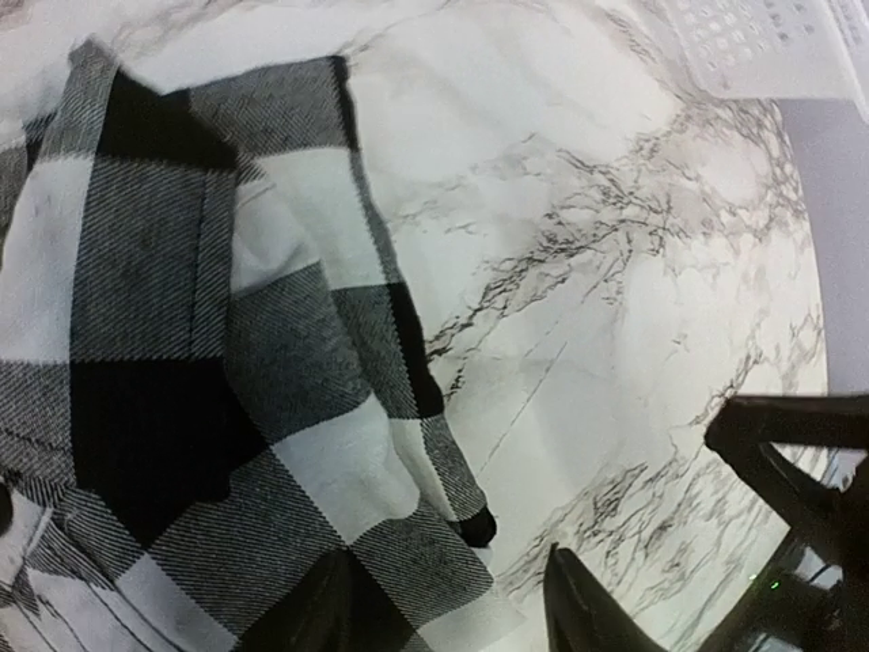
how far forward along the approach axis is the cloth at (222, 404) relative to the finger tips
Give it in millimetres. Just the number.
9

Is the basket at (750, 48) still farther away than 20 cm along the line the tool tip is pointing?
nope

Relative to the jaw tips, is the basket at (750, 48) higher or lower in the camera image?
higher

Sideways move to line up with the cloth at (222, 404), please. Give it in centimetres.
left by 4.6

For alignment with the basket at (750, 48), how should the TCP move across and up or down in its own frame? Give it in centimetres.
right by 16.6, then up by 15.6

